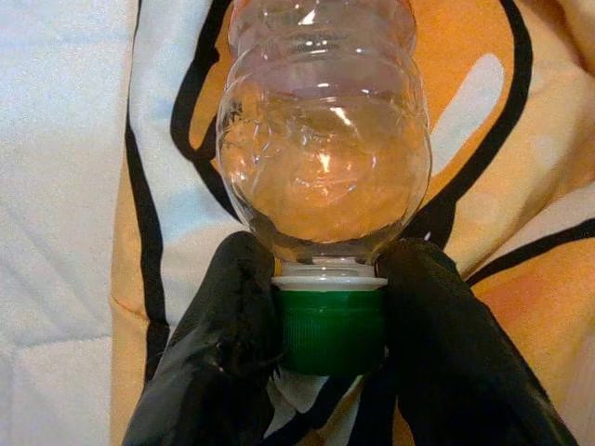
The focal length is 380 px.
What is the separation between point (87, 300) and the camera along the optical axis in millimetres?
126

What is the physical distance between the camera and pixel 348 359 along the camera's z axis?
0.076 metres

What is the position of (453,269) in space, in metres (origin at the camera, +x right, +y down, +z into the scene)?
(0.035, 0.012, 0.085)

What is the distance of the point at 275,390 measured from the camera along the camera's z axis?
86 millimetres

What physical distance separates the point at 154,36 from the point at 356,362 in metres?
0.108

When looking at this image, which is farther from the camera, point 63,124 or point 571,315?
point 63,124

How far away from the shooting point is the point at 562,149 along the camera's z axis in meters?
0.112

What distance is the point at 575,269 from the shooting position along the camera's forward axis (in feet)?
0.301

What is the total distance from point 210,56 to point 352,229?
73 mm

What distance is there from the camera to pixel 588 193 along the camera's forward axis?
10.8cm

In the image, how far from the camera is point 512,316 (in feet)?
0.295

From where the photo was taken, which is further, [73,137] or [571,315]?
[73,137]

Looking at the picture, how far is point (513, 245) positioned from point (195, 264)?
88 millimetres

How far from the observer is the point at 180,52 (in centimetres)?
11.4

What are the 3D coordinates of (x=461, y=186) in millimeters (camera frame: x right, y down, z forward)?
(48, -10, 111)

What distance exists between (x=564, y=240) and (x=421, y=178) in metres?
0.042

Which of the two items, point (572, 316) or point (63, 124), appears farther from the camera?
point (63, 124)
